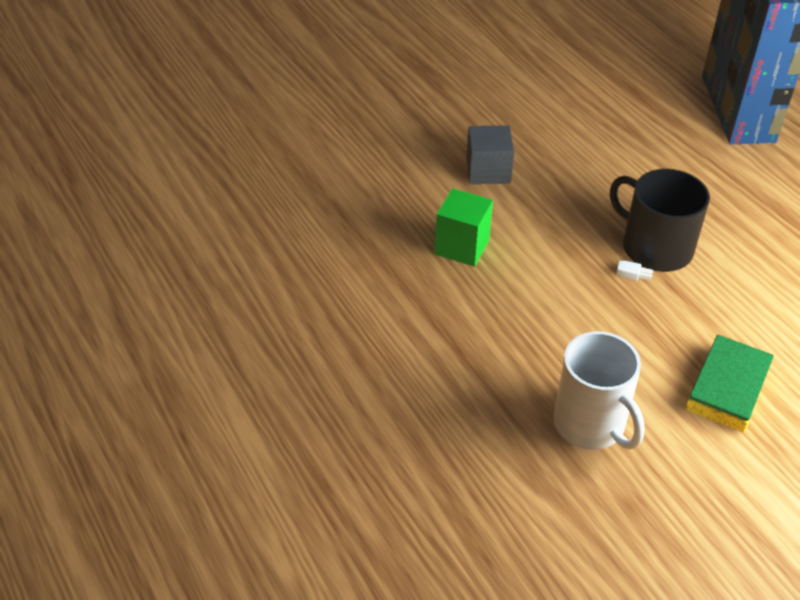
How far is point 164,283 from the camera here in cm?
131.5

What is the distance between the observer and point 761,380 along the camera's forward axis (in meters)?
1.19

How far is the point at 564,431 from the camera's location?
1158 mm

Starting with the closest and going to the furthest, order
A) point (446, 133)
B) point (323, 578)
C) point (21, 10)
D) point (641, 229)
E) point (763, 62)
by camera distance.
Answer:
point (323, 578), point (641, 229), point (763, 62), point (446, 133), point (21, 10)

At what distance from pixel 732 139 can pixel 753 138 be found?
0.03 metres

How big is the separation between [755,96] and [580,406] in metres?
0.57

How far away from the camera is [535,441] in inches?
45.79

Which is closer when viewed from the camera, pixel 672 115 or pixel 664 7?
pixel 672 115

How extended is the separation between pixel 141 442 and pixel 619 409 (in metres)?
0.50

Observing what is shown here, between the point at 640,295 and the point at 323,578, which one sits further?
the point at 640,295

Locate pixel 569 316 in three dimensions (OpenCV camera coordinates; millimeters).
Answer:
(197, 19, 1284)

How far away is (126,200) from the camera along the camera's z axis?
55.67 inches

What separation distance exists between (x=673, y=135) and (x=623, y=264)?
28.4 cm

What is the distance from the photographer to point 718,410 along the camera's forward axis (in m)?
1.17

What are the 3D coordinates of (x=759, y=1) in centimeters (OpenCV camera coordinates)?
(44.8, -37.2, 137.5)

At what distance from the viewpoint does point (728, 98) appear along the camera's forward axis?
1498 millimetres

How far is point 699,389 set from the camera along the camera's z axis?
3.868 ft
